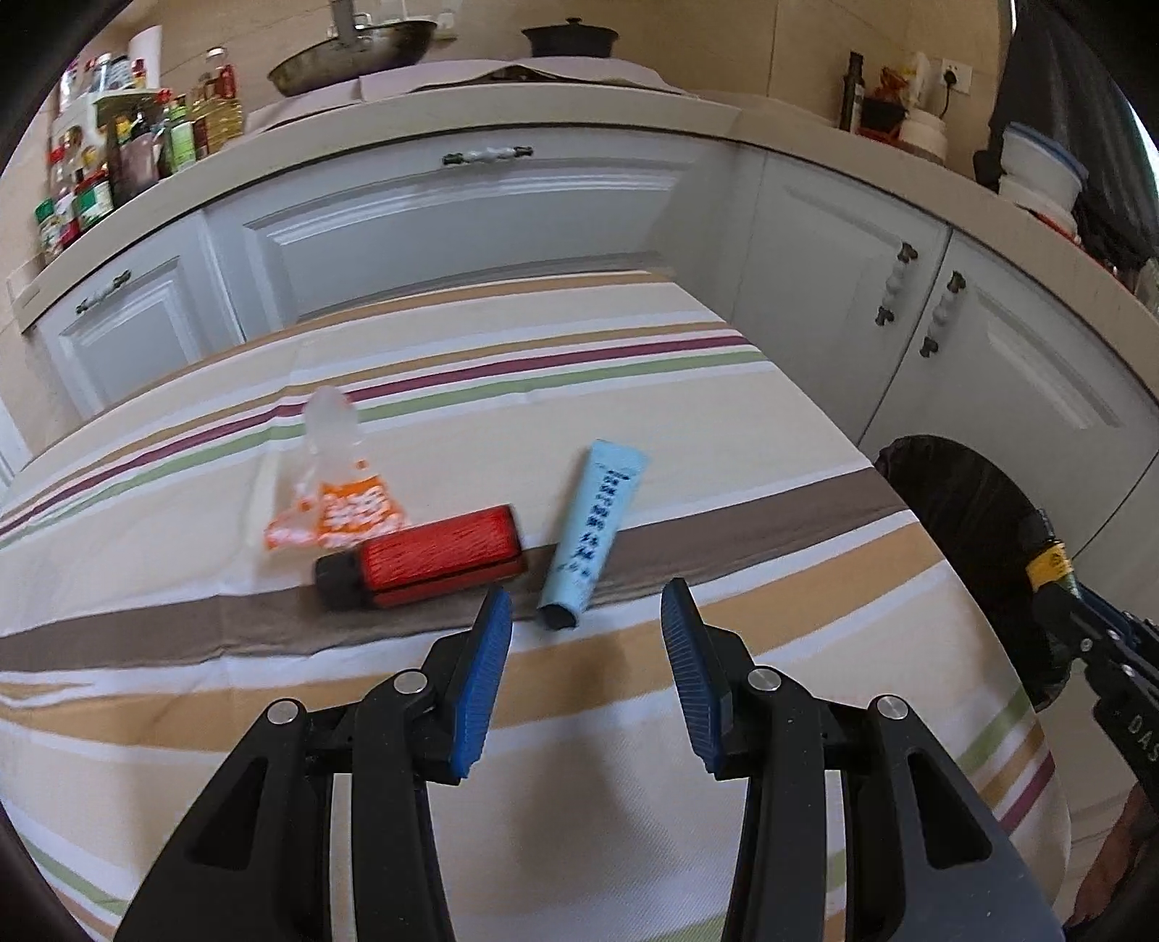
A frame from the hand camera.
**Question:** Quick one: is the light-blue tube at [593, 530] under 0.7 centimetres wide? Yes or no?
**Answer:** No

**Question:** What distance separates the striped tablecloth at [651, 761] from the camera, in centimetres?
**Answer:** Somewhere near 10.9 centimetres.

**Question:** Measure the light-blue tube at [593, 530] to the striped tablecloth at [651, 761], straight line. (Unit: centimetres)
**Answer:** ~7.7 centimetres

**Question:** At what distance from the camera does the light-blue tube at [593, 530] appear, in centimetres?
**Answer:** About 14.7 centimetres from the camera.

